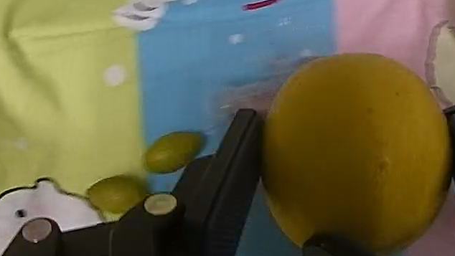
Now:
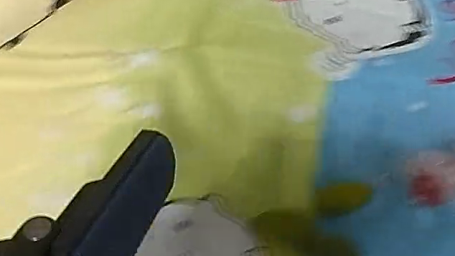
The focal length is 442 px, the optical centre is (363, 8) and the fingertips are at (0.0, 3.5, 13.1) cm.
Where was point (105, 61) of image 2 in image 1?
out of view
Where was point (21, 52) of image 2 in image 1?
out of view
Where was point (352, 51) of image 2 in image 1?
out of view
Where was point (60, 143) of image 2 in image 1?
out of view
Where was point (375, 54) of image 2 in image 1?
out of view
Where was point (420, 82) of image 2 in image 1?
[237, 10]
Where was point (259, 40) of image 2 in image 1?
[68, 9]
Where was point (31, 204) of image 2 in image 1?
out of view
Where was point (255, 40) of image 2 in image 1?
[64, 10]
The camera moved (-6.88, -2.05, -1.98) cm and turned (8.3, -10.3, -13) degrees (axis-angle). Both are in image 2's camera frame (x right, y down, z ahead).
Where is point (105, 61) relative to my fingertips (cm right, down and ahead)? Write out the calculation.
In image 1: out of view, so can't triangulate
Estimated depth ≈ 21.6 cm
Right of the camera ≈ -14.5 cm
Down from the camera ≈ 3.0 cm
From the fingertips = (right, down, depth) - fingertips = (-14.5, 3.0, 21.6) - (0.0, 3.5, 13.1) = (-14.5, -0.5, 8.5) cm
Is that point where the fingertips would close? no
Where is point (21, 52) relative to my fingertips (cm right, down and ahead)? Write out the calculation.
In image 1: out of view, so can't triangulate
Estimated depth ≈ 20.3 cm
Right of the camera ≈ -20.3 cm
Down from the camera ≈ 2.6 cm
From the fingertips = (right, down, depth) - fingertips = (-20.3, 2.6, 20.3) - (0.0, 3.5, 13.1) = (-20.3, -0.9, 7.2) cm
Is that point where the fingertips would close? no
